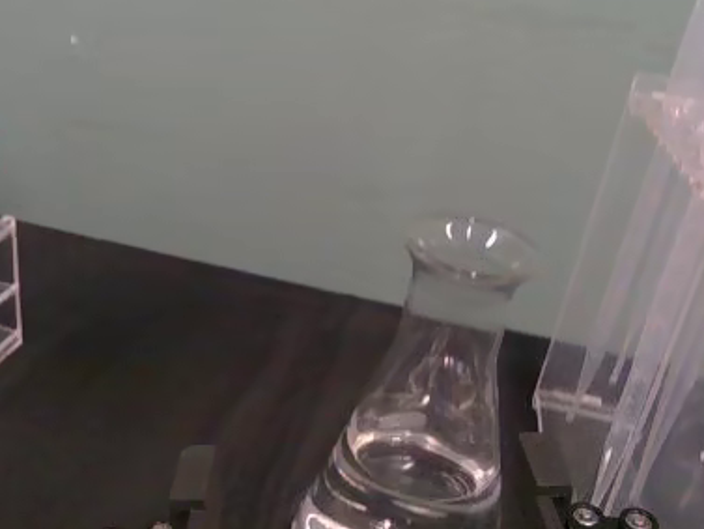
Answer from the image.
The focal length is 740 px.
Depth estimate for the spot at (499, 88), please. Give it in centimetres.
66.9

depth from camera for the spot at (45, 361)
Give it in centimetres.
38.3

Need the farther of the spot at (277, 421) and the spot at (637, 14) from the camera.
spot at (637, 14)

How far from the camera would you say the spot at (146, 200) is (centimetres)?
80.0

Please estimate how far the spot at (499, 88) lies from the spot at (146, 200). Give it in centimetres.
39.5

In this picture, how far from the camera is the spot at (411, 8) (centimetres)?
64.9

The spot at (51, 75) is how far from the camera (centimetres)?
74.6

